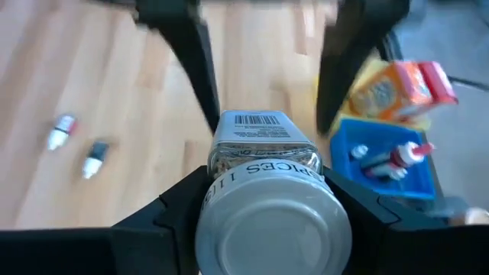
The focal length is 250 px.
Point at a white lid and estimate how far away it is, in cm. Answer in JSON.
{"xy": [273, 230], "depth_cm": 6.5}
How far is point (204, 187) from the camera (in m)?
0.09
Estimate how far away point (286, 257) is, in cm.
6.7
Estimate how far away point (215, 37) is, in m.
0.46
